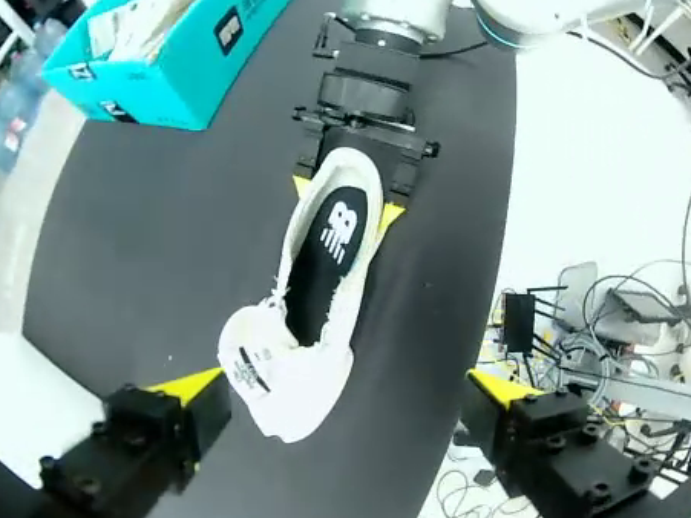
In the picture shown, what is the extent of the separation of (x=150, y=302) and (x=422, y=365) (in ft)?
1.105

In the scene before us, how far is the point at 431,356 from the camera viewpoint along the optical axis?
33.8 cm

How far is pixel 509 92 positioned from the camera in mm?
398

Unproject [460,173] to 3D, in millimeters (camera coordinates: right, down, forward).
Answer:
(142, -106, 373)

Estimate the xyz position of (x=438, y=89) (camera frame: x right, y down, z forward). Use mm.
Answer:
(131, -238, 396)

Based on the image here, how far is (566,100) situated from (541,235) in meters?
0.845

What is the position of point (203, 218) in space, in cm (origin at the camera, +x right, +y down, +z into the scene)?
(-17.5, -5.0, 36.8)

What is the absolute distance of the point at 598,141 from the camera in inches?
48.46

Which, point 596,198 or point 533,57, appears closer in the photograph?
point 596,198

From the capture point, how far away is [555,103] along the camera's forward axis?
1.263m

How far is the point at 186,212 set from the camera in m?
0.370

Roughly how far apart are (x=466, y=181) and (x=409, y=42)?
0.194 meters

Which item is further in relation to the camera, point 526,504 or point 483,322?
point 526,504

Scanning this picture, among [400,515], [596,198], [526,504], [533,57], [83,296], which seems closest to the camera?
[400,515]

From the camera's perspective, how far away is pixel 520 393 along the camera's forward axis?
81 millimetres

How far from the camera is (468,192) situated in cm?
36.9

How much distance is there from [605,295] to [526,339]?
1.072 feet

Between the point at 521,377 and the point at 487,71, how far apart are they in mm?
933

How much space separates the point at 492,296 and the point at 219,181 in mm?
359

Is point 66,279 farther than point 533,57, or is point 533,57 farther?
point 533,57

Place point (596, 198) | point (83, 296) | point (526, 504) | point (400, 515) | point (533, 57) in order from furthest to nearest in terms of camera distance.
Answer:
point (533, 57) → point (596, 198) → point (526, 504) → point (83, 296) → point (400, 515)

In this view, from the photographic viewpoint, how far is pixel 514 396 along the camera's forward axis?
0.080m

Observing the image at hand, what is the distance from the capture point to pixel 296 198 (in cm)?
37.0
